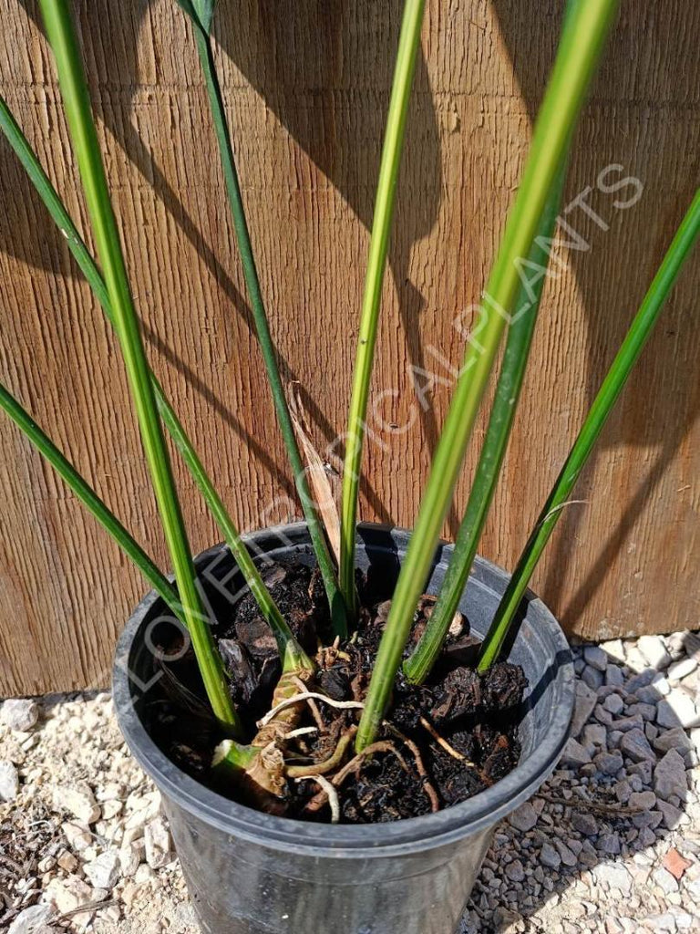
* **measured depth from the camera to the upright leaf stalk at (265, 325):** 0.460 m
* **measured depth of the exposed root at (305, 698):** 0.451 m
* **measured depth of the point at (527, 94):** 0.506 m
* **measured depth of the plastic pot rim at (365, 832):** 0.376 m
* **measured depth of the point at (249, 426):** 0.574 m
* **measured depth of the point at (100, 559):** 0.605 m
